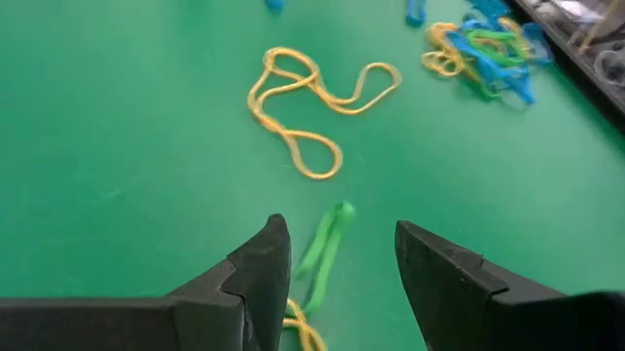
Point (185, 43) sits 10in from the camera.
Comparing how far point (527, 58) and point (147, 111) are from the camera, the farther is point (527, 58).
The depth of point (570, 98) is 14in.
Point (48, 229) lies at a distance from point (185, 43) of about 6in.
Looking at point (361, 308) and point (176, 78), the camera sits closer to point (361, 308).
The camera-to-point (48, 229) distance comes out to 6in.
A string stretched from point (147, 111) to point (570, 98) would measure 17in.
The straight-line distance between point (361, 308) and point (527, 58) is 14in.
